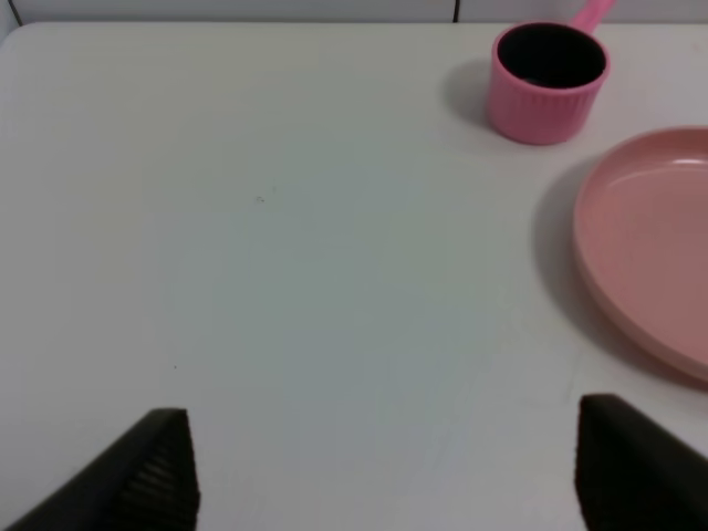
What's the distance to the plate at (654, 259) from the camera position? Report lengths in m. 0.465 m, roughly.
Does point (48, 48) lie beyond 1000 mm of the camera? No.
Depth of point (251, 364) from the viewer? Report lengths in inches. Maybe 15.8 in.
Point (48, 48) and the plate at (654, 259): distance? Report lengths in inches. That's roughly 21.0 in.
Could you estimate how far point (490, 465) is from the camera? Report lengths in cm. The camera is 36.8 cm from point (490, 465).
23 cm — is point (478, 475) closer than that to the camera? No.
